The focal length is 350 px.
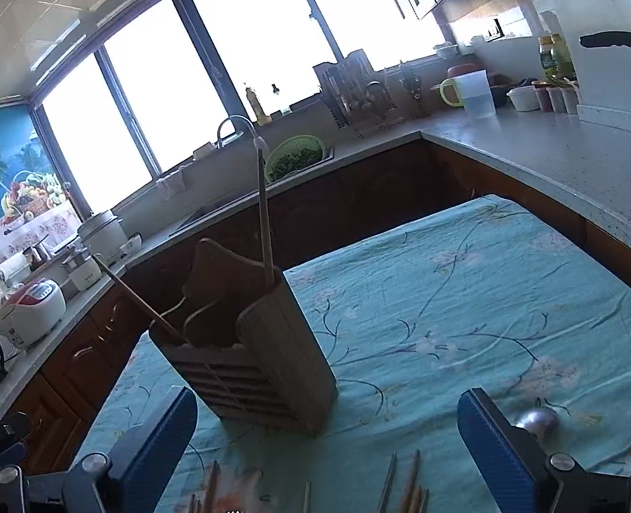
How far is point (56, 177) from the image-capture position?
195.0cm

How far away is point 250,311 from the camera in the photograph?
0.254 metres

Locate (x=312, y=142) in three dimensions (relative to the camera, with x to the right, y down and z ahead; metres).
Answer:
(-0.017, -0.533, 1.567)

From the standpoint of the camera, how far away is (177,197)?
6.306 feet

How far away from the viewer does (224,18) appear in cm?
166.8

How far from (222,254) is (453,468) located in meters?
0.265

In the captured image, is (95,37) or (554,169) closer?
(554,169)

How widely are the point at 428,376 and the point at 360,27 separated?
197.7 centimetres

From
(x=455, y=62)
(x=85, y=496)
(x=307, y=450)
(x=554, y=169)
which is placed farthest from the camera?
(x=455, y=62)

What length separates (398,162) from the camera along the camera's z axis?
1268 millimetres

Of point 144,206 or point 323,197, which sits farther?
point 144,206

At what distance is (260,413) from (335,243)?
1.137 metres

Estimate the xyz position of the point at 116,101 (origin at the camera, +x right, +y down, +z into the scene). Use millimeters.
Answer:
(-1293, -1047, 1856)

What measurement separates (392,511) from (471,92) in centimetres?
120.1

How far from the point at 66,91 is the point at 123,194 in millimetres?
948

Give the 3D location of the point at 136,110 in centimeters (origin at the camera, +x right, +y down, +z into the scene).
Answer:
(-115.0, -97.3, 190.5)

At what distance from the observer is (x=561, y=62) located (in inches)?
30.10

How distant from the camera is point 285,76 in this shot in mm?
1799

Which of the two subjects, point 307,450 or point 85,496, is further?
point 307,450

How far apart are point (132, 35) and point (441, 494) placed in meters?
2.554

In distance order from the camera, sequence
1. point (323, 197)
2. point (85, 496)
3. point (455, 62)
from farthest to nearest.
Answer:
point (455, 62) → point (323, 197) → point (85, 496)

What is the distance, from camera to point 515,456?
0.065m

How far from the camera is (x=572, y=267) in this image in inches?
12.83
